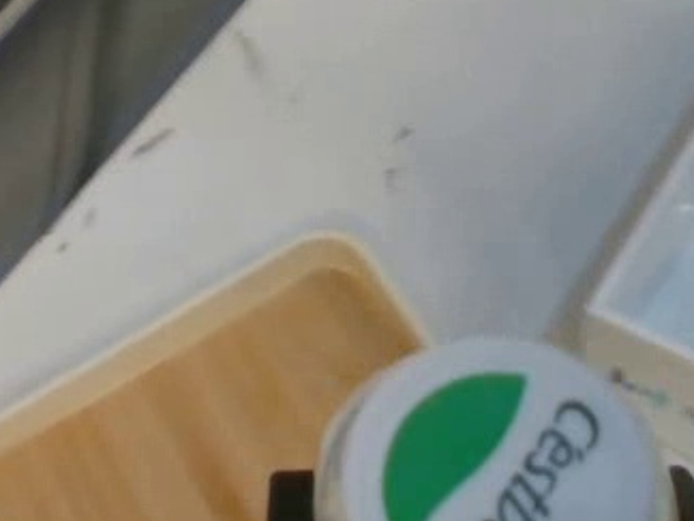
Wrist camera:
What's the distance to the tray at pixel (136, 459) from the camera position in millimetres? 462 mm.
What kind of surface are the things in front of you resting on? A white, scuffed flat surface.
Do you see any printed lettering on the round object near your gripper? Yes, there is dark lettering printed on it.
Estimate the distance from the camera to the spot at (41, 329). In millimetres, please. 493 mm.
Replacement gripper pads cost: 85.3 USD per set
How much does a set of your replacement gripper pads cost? A set of replacement gripper pads costs 85.3 USD.
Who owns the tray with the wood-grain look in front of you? Can't tell from the photo.
